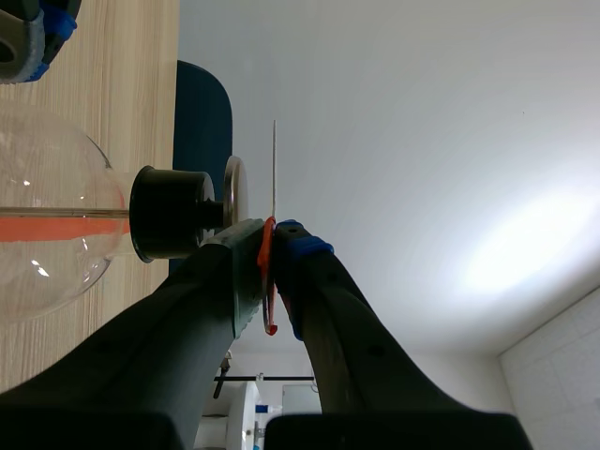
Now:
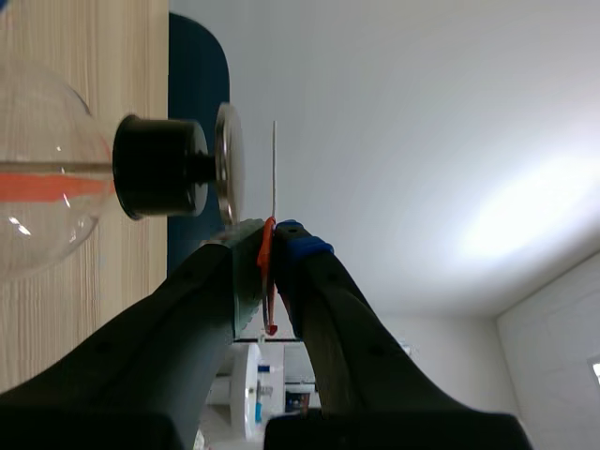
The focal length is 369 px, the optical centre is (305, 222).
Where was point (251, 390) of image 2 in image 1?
[248, 432]
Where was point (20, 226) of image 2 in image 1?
[39, 268]
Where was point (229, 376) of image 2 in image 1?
[226, 417]
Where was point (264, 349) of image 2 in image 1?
[262, 388]
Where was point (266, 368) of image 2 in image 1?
[264, 408]
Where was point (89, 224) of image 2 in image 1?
[103, 266]
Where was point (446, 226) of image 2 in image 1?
[446, 261]
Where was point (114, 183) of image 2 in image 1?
[130, 229]
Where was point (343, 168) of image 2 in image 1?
[342, 204]
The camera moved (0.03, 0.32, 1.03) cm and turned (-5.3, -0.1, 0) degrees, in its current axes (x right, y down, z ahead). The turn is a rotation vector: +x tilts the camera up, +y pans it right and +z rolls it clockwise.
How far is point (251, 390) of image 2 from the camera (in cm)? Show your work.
Match in image 1: (248, 432)
Lens distortion: small
With the camera's turn undone = (248, 432) rotated by (5.3, 0.1, 0) degrees = (251, 389)
Shift in y = 389 - 390 = -1 px, too small to triangulate
Estimated depth ≈ 218.6 cm
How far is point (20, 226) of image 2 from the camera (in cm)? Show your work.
Match in image 1: (39, 268)
Lens distortion: too large to triangulate
Estimated depth ≈ 11.9 cm
